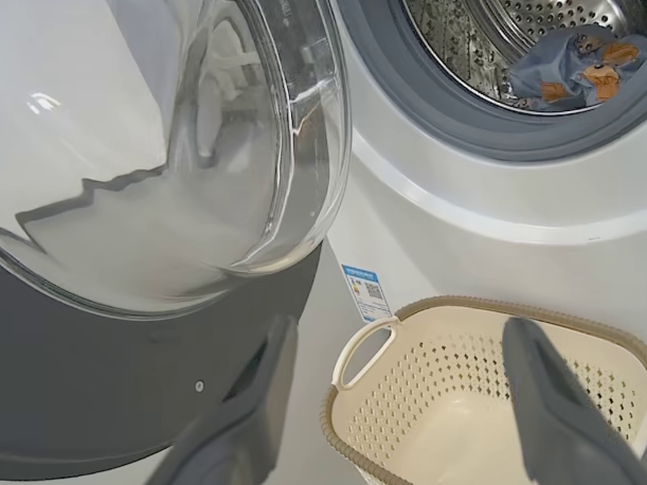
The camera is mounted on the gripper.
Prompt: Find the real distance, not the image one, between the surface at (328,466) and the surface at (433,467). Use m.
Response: ~0.120 m

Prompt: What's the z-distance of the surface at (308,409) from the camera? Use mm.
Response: ~656 mm

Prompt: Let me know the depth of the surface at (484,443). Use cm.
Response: ~52.4 cm

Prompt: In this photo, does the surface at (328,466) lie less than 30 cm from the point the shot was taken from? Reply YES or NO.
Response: NO

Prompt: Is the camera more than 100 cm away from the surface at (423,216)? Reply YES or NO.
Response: NO

